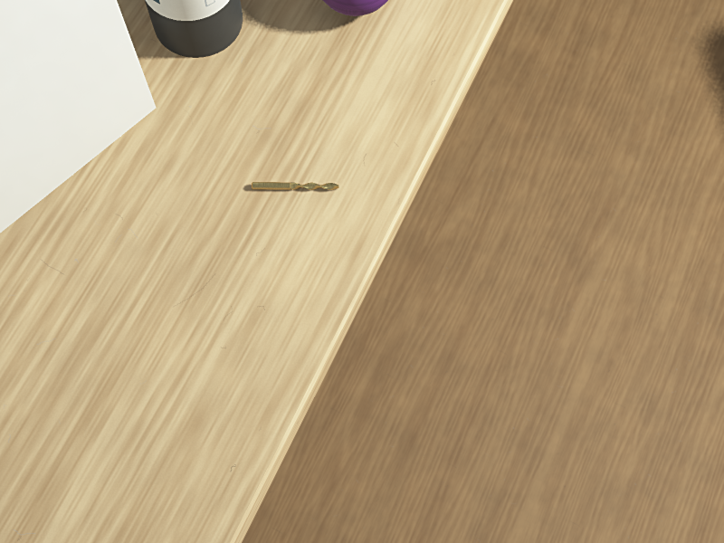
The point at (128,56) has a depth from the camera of 0.531 m.
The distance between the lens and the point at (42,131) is 0.520 m.
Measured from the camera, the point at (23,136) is 0.510 m away.
